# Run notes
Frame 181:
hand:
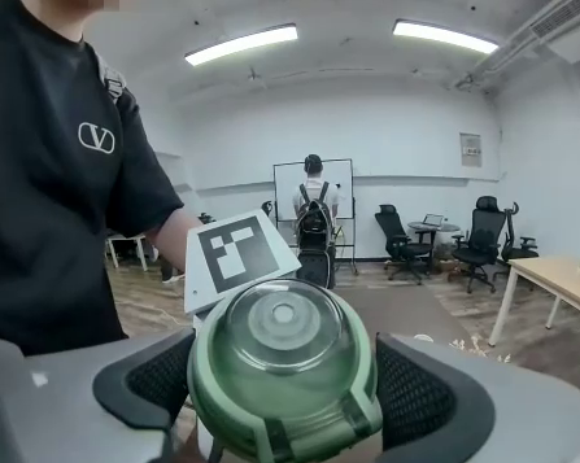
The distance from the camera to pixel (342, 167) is two hundred ninety-eight centimetres.
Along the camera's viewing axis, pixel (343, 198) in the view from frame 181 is three hundred seven centimetres out.
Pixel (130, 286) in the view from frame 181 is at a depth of two hundred sixty-four centimetres.
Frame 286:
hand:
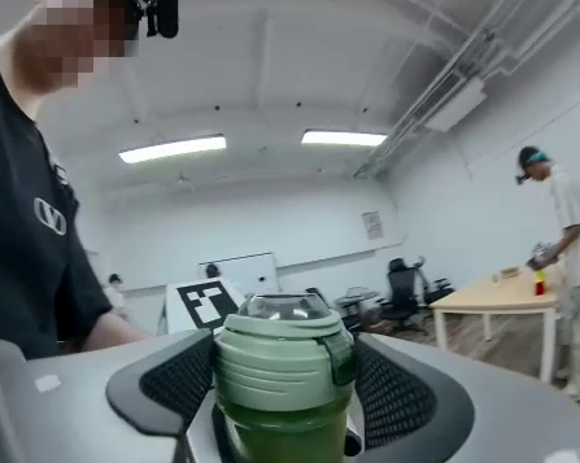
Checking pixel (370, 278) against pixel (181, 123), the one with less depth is pixel (181, 123).
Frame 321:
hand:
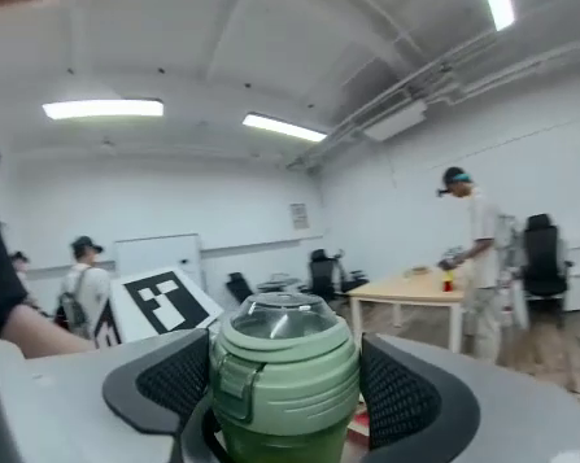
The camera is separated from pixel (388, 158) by three hundred twenty-one centimetres.
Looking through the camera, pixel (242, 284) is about three hundred twenty-eight centimetres away.
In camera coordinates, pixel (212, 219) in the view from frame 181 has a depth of three hundred fifty-six centimetres.
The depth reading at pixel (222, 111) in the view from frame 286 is two hundred thirty-three centimetres.
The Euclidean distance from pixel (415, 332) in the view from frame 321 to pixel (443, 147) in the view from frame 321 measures two hundred sixty-eight centimetres.
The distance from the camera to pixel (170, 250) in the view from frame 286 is three hundred three centimetres.
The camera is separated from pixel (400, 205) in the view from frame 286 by three hundred ninety-seven centimetres.
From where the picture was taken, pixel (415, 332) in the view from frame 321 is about two hundred six centimetres away.
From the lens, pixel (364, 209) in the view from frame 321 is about three hundred seventy-four centimetres away.
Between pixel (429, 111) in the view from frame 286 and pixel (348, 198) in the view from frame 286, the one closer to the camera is pixel (429, 111) in the view from frame 286.
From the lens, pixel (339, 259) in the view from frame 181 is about three hundred thirty-six centimetres away.
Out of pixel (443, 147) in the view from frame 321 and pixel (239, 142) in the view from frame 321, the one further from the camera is pixel (239, 142) in the view from frame 321.
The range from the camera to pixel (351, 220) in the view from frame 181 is three hundred eighteen centimetres.
